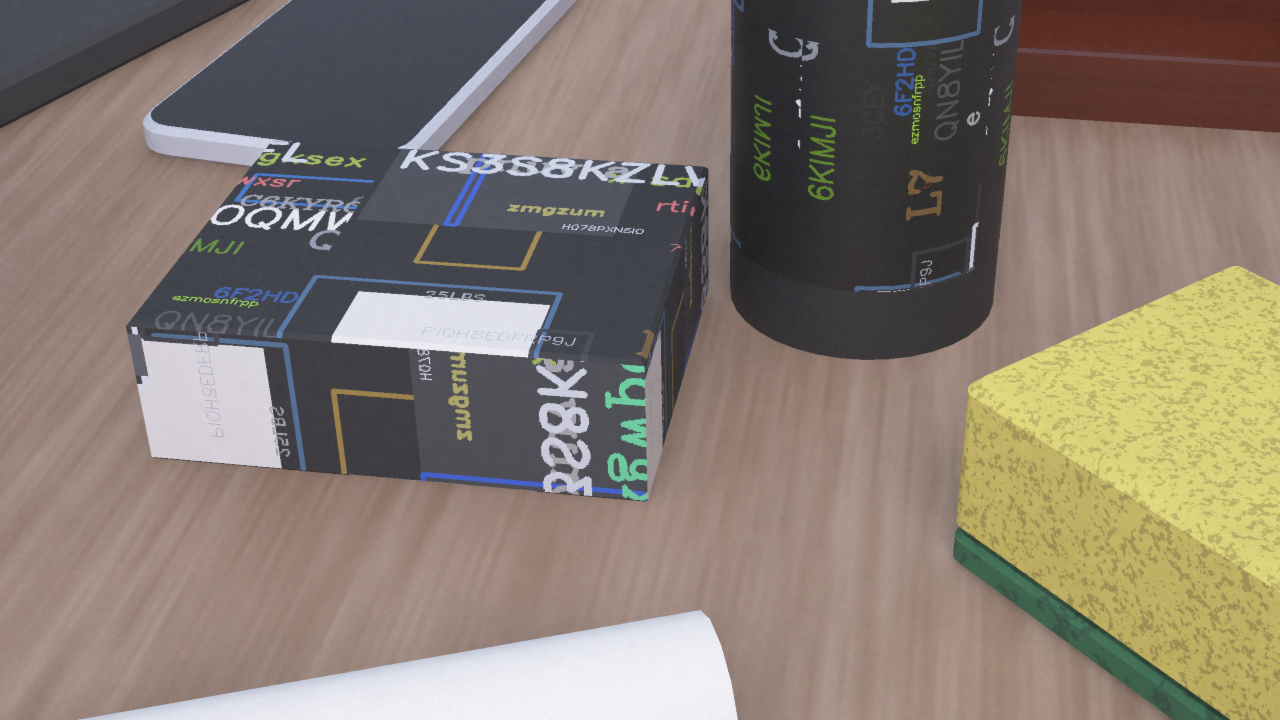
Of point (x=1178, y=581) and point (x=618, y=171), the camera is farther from point (x=618, y=171).
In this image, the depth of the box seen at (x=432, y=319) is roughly 31 centimeters.
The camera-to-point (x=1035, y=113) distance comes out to 44 centimeters.
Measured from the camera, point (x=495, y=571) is 30 centimeters away.
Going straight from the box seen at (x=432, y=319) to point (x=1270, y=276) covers 18 centimeters.
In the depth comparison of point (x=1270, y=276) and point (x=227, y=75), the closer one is point (x=1270, y=276).
